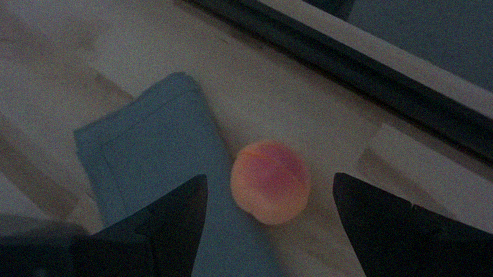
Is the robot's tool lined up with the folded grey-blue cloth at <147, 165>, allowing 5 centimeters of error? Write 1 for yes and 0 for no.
0

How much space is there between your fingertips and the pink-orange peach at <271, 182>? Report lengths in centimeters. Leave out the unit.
3.9

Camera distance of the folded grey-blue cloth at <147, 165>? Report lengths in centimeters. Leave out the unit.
19.5

